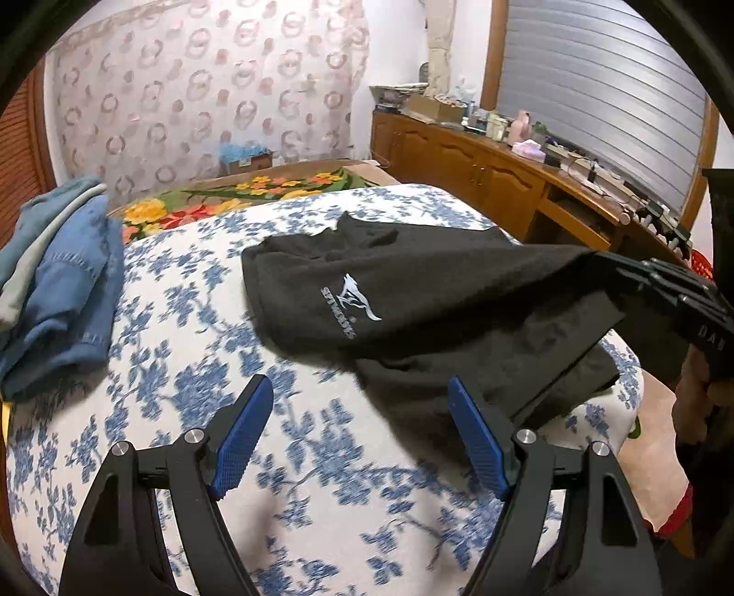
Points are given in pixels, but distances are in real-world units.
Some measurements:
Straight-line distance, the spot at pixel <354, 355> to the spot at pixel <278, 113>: 76.8 in.
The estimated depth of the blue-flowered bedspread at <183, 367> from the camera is 6.9 in.
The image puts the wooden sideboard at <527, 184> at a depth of 40.5 in.
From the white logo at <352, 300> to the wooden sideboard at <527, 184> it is 49.7 in.
